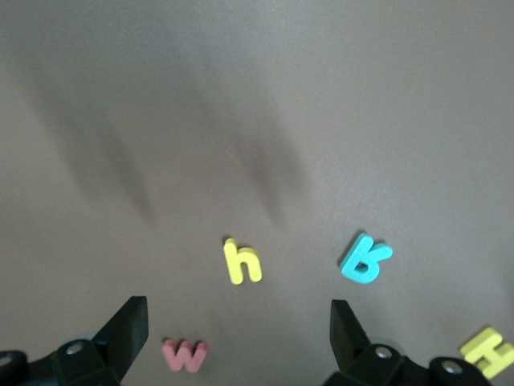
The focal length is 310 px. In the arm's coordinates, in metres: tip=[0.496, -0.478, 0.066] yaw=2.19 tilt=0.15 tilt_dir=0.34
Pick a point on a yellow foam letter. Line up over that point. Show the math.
Yellow foam letter: at (236, 256)
Going straight down, the gripper lands at: (248, 261)
Error right in the image ≈ -0.008 m
Error up in the image ≈ 0.004 m
Image right, in the arm's axes = (cos(yaw), sin(yaw)) = (cos(2.19), sin(2.19)) = (-0.580, 0.814)
Image up, in the arm's axes = (-sin(yaw), cos(yaw)) = (-0.814, -0.580)
Move = error right × image right + error up × image up = -0.008 × (-0.580, 0.814) + 0.004 × (-0.814, -0.580) = (0.001, -0.009) m
Target = tip + move = (0.496, -0.478) + (0.001, -0.009) = (0.497, -0.487) m
Length of the move = √(0.001² + (-0.009)²) = 0.009 m
Lined up before moving (within 0.02 m)? 0.009 < 0.02, so yes
